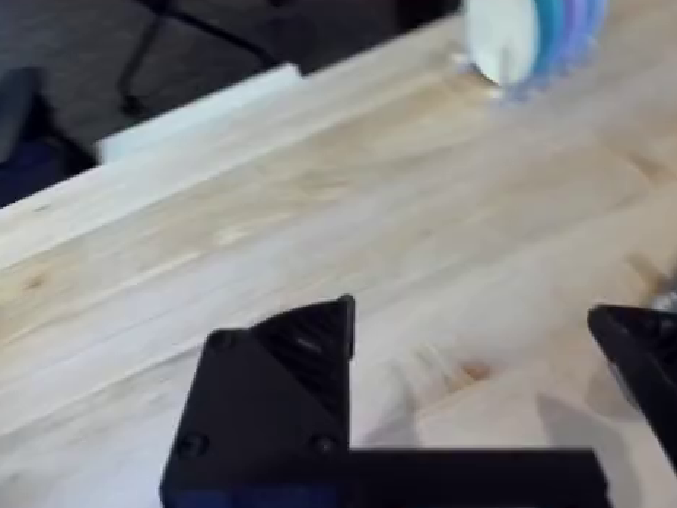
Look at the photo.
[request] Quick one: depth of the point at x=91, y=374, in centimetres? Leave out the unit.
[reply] 48.9
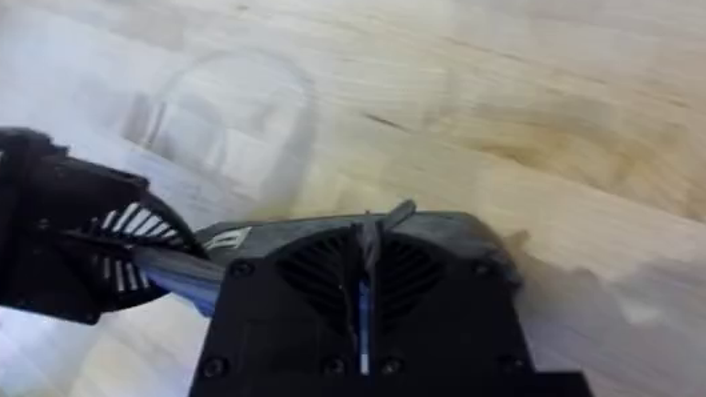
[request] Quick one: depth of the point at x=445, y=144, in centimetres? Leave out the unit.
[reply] 31.5
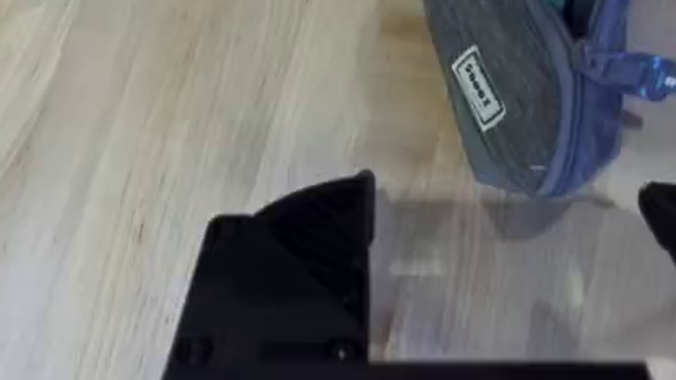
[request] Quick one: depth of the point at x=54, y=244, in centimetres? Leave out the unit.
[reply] 34.3
